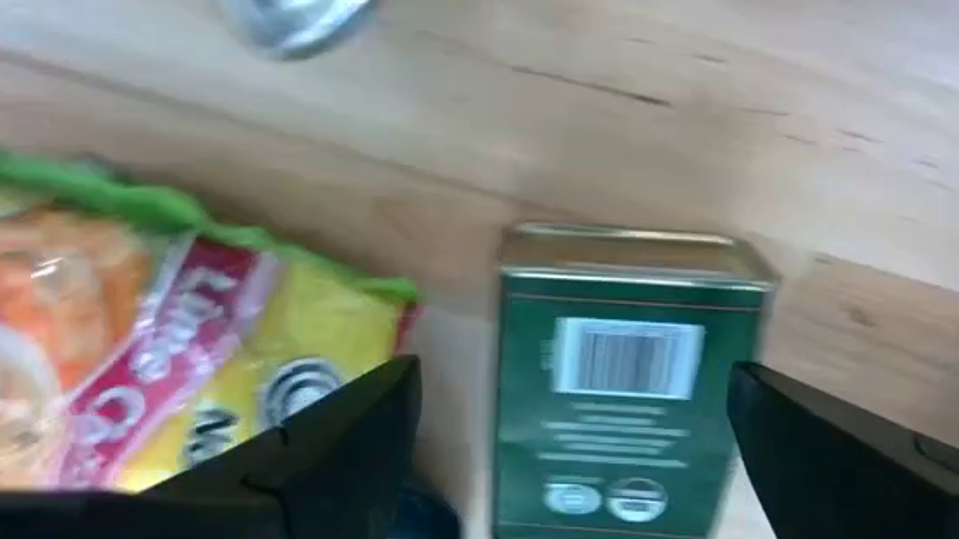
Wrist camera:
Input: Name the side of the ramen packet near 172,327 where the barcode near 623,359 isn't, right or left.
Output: left
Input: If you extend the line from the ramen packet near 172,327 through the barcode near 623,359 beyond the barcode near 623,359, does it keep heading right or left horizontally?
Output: right
